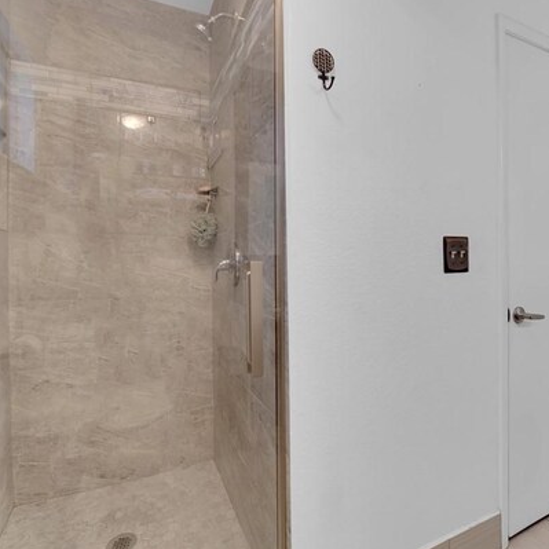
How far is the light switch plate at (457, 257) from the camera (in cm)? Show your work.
Edge pixels: (455, 236), (455, 273)
True span ~ 14.2 cm
Span in pixels = 273 - 236 = 37 px
Focal length ~ 350 px
Distance = focal length * true span / span in pixels = 350 * 14.2 / 37 = 134.3 cm
